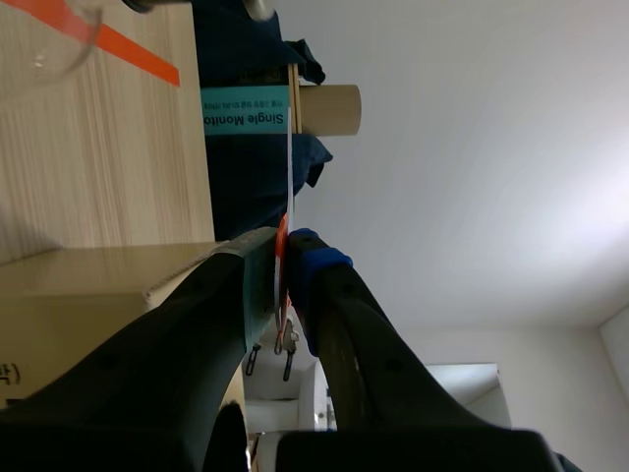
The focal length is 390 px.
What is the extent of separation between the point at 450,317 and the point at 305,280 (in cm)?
234.4

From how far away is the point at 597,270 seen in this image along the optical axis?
175.2cm

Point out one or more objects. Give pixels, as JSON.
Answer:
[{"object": "paddle", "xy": [289, 148]}]

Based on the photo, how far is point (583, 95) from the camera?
101.6 centimetres

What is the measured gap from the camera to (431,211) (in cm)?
146.6

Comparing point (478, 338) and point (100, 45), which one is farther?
point (478, 338)

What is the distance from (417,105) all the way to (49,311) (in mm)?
1074

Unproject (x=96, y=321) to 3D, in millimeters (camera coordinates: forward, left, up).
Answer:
(133, 78, -31)

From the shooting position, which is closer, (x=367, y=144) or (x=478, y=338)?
(x=367, y=144)

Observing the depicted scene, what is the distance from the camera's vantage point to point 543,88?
100.4cm

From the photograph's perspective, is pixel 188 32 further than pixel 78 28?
Yes

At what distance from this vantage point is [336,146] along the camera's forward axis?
1207 millimetres

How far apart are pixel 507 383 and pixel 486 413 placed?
0.996 ft

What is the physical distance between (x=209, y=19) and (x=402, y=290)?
5.618 feet

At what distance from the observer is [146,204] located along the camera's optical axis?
35.4 cm

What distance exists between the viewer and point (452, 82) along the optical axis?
1.00 meters

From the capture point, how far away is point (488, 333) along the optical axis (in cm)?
242.0

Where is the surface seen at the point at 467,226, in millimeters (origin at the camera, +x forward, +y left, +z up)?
(1533, -585, 27)
